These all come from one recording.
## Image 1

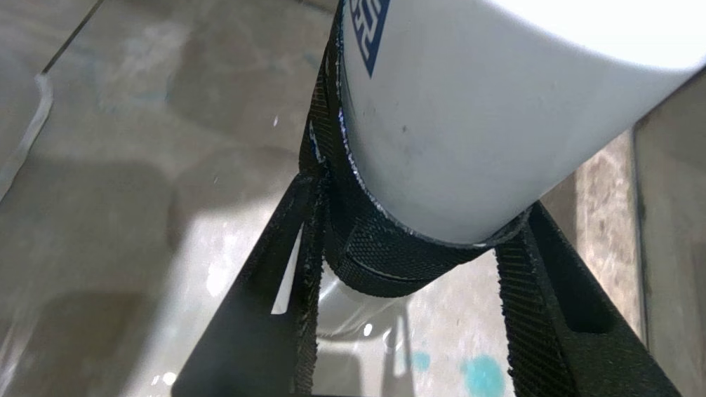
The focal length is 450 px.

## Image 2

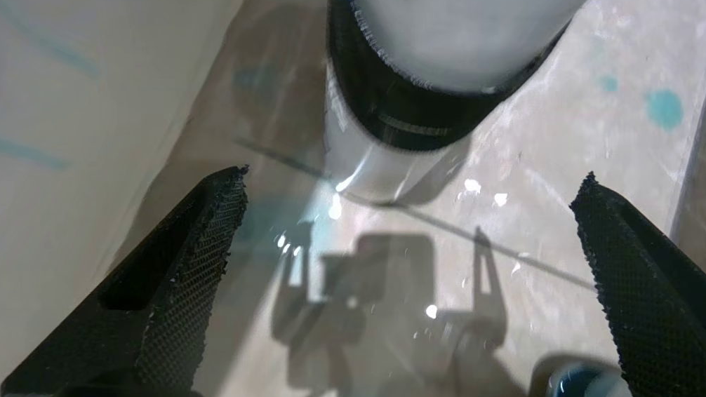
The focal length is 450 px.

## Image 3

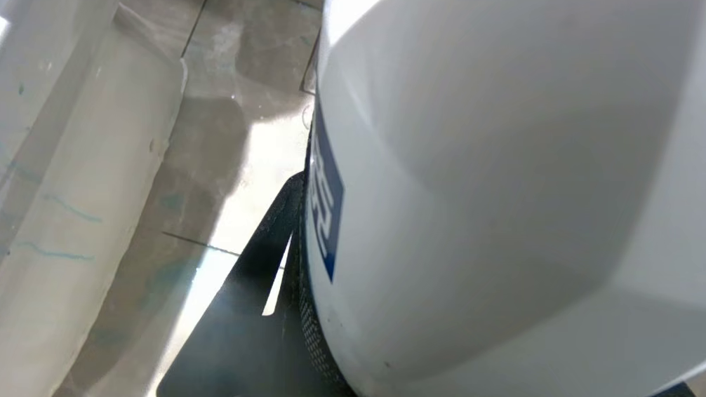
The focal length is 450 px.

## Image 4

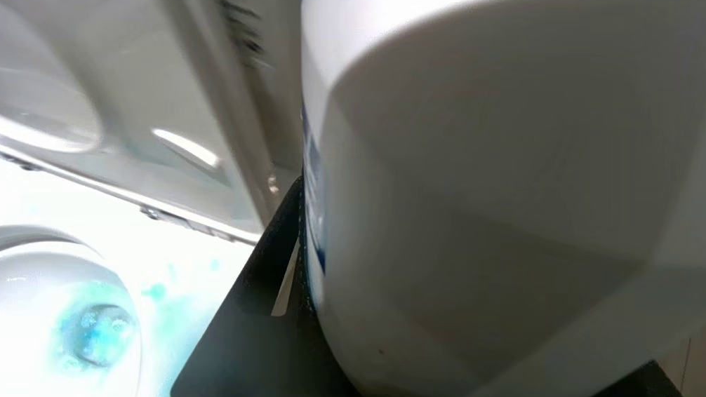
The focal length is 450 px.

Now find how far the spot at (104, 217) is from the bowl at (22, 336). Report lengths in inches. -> 8.7 inches
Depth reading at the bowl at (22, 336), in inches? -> 21.4 inches
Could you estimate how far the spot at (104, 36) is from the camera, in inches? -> 9.4 inches
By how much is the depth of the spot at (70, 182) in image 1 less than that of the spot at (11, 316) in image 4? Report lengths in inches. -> 10.9 inches
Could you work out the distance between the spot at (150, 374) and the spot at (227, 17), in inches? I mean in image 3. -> 18.8 inches
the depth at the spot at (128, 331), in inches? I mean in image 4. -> 22.8 inches
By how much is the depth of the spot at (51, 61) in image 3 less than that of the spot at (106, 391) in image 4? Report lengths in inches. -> 13.8 inches
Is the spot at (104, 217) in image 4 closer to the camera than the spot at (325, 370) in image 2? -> no
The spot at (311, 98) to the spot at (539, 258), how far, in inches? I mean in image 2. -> 6.8 inches
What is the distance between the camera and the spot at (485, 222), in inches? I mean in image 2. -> 11.0 inches
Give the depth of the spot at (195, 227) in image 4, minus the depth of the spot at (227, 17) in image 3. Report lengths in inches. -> -7.6 inches
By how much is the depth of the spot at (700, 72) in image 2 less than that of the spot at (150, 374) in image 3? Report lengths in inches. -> 9.0 inches
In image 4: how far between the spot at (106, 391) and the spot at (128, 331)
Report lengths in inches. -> 2.9 inches
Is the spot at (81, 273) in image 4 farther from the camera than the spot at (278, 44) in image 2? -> yes
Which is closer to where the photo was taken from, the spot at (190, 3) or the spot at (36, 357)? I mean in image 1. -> the spot at (36, 357)
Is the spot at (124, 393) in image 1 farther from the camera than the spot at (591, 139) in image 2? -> no
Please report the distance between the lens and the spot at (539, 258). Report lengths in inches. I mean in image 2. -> 10.9 inches
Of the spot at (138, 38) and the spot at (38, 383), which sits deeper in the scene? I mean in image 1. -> the spot at (138, 38)
